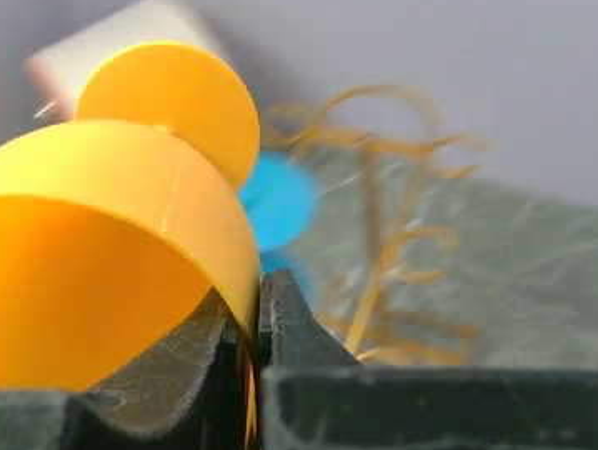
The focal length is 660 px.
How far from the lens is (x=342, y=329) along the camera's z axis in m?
0.719

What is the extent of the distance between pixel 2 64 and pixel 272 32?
361mm

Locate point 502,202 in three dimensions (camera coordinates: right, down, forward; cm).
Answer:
(24.2, -2.7, 78.4)

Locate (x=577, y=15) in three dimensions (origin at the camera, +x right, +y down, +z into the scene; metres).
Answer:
(0.250, -0.188, 0.584)

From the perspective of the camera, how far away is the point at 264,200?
1.302 feet

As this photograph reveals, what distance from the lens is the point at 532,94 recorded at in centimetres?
67.8

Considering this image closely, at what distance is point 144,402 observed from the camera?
3.00 inches

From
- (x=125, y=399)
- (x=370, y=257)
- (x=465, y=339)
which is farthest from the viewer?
(x=370, y=257)

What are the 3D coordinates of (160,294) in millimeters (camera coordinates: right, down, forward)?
(-37, 18, 176)

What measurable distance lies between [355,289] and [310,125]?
24.6 cm

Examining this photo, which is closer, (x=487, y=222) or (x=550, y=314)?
(x=550, y=314)

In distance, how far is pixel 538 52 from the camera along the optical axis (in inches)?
24.93

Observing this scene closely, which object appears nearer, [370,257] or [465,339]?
[465,339]

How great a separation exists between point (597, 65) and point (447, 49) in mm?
147

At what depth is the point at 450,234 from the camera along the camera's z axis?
0.769 metres

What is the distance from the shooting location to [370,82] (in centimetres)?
77.3

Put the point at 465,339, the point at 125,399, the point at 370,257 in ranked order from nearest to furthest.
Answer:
1. the point at 125,399
2. the point at 465,339
3. the point at 370,257

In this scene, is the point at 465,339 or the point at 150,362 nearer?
the point at 150,362

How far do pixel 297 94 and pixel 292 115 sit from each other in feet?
0.138

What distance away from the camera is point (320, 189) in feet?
2.773

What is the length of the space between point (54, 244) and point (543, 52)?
580 mm

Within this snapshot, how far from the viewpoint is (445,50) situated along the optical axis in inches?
27.00

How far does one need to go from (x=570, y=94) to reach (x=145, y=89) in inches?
22.08
